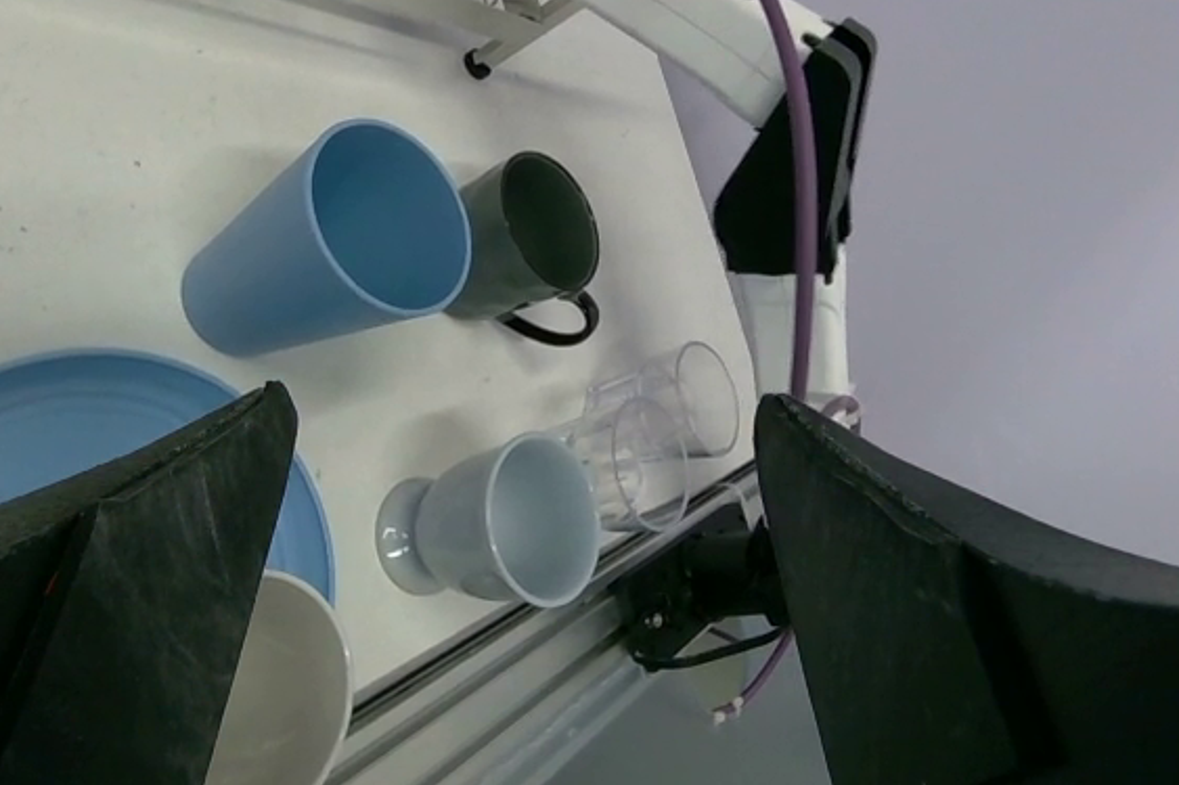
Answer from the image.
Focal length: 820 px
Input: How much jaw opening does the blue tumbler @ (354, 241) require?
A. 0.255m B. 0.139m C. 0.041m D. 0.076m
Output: D
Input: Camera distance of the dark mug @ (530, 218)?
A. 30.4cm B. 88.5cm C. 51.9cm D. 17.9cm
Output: C
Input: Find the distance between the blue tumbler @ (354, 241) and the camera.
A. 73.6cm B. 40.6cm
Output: B
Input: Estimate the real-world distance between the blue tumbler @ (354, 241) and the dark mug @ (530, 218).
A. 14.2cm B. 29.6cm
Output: A
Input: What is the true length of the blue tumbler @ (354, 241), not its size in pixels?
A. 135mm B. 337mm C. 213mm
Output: A
